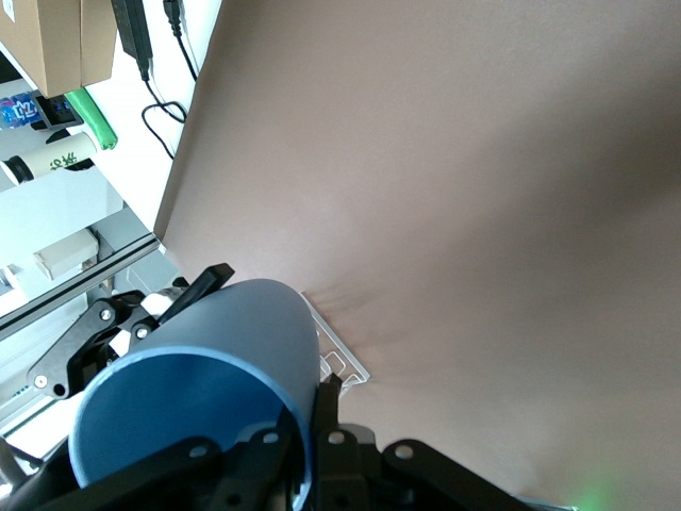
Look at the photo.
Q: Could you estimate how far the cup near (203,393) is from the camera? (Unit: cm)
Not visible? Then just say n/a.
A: 18.6 cm
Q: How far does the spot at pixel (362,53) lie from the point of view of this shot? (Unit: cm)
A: 45.8 cm
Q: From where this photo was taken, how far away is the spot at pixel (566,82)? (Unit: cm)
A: 35.0 cm
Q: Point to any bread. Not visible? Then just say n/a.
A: n/a
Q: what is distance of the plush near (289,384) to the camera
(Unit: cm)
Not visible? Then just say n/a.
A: n/a
